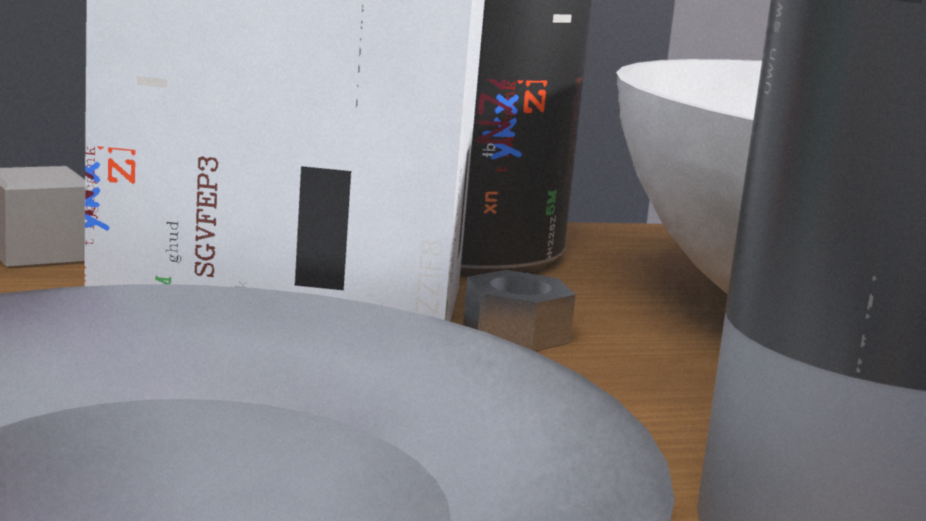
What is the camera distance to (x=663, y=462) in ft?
0.719

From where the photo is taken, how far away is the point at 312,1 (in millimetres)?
293

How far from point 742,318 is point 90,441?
0.406ft

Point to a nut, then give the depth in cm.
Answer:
(520, 312), 32.3 cm

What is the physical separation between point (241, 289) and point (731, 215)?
0.118 meters

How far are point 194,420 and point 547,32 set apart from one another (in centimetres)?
17.2

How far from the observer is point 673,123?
0.311 meters

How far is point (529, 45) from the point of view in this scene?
1.212 ft

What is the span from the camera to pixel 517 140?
376mm

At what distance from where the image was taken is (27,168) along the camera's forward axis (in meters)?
0.370

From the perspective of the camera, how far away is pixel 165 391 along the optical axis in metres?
0.265

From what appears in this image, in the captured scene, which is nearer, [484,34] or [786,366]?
[786,366]

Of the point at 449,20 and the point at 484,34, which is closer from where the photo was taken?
the point at 449,20

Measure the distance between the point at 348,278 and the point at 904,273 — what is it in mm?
148

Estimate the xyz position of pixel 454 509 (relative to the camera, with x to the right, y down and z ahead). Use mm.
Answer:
(-1, 44, 225)

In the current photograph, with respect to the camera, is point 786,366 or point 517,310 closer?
point 786,366

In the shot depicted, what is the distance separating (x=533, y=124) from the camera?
37.7 cm

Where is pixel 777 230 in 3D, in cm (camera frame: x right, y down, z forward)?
(5.2, -0.5, 21.1)
